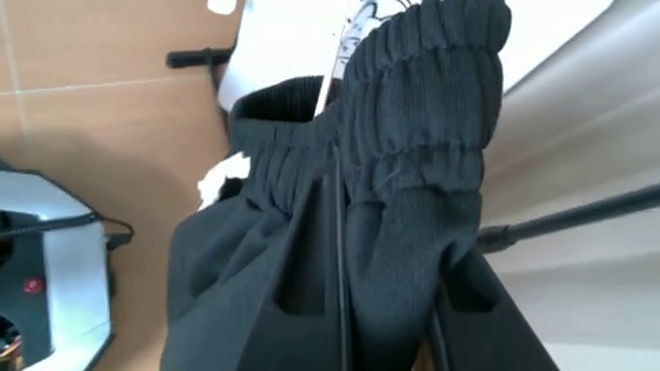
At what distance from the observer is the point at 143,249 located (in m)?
1.140

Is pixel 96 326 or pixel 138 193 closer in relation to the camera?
pixel 96 326

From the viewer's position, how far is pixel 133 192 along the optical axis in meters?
1.174

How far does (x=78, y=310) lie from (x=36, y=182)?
0.271 metres

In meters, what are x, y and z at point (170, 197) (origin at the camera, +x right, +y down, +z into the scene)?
(-0.437, 0.034, 1.207)

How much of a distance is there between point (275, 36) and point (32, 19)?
0.849m

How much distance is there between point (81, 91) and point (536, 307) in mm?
1230

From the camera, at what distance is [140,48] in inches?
50.95

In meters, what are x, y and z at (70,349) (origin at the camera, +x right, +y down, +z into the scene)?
(-0.490, 0.310, 0.821)

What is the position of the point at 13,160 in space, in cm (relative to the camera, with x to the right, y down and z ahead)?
(-78.4, -6.1, 108.6)

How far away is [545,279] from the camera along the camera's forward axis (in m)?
0.810

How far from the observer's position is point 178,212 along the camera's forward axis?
1.204 meters

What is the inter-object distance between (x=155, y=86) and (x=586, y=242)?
115.0cm

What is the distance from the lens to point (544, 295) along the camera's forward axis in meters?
0.817

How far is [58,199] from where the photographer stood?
88.6 cm

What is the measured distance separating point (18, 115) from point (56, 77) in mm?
141

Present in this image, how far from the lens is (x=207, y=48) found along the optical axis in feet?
4.509

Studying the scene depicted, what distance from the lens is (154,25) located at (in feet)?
4.359

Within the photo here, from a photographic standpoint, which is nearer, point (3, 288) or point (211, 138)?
point (3, 288)

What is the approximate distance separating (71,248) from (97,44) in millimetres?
659
